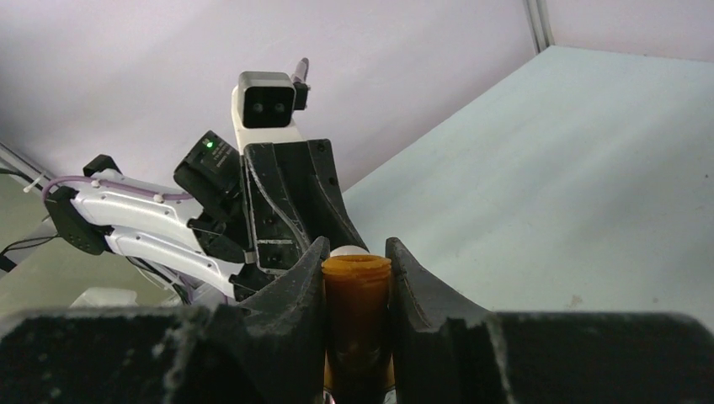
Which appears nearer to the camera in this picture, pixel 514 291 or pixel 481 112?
pixel 514 291

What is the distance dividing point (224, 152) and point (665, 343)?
0.37 m

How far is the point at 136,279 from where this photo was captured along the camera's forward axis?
2.669 ft

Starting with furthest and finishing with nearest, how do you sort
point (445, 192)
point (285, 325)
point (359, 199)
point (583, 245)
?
point (359, 199), point (445, 192), point (583, 245), point (285, 325)

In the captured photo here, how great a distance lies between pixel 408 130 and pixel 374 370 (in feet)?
2.58

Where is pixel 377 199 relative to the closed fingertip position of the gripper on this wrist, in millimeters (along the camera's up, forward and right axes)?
(25, 592, 36)

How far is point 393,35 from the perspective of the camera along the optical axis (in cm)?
74.7

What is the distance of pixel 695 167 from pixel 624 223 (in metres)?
0.12

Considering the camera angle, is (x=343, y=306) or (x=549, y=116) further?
(x=549, y=116)

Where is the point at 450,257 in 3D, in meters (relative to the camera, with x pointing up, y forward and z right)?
(-0.083, 0.541, 0.135)

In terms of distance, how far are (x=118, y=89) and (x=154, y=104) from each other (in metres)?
0.06

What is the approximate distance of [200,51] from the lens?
2.137ft

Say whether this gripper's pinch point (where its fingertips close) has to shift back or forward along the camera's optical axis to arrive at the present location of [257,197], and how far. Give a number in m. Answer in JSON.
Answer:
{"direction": "forward", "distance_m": 0.129}

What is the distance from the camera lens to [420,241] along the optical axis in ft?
1.96

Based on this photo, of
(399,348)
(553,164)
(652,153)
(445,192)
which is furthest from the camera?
(445,192)

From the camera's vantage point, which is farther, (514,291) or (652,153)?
(652,153)

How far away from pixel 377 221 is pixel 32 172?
2.058ft

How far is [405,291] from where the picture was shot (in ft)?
0.30

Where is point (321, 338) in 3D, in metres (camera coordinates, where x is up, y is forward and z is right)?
(-0.039, 0.104, -0.011)

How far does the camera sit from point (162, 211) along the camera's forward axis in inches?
16.96

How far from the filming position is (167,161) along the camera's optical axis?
2.351 feet

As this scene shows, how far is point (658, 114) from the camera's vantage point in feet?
1.76

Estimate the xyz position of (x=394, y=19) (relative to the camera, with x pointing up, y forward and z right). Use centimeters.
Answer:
(37.2, 73.5, 7.0)

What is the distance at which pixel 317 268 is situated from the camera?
109 mm

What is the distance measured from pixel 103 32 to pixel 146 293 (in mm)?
555

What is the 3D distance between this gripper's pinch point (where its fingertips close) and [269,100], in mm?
189

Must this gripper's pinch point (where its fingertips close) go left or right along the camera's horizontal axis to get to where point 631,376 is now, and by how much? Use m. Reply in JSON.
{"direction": "right", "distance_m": 0.023}
